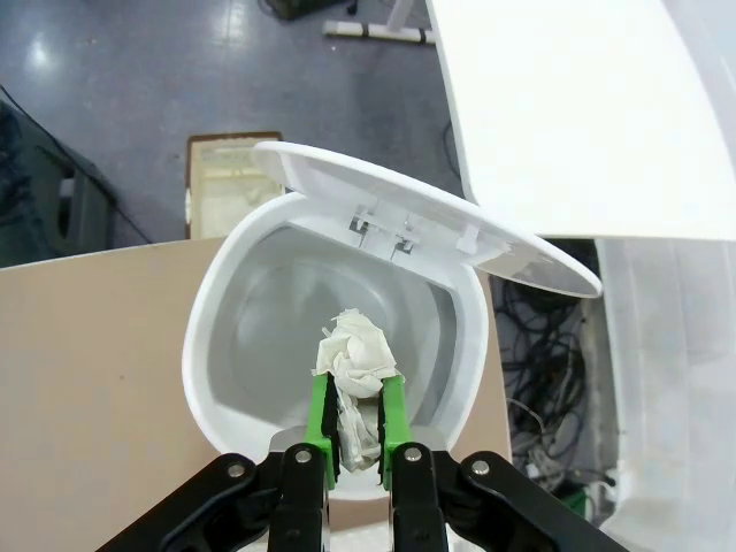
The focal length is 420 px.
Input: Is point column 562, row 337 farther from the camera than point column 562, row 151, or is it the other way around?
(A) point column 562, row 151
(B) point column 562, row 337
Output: B
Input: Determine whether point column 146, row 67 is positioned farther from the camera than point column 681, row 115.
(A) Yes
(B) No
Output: A
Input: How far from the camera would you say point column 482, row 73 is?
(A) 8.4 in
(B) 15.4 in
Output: B
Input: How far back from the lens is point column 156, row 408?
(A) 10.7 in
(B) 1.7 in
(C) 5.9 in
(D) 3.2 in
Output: A
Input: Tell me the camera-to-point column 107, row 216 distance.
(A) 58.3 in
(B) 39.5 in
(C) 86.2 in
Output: B
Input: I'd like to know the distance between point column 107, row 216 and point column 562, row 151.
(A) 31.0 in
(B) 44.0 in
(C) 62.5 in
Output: B
